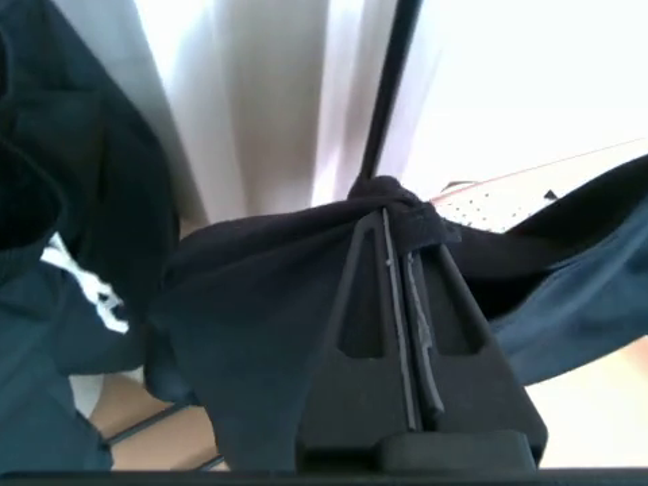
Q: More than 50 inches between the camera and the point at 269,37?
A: No
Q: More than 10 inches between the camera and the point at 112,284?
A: Yes
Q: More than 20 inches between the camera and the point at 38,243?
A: No
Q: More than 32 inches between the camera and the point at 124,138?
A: No
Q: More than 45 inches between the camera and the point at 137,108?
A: No
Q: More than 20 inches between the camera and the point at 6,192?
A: No
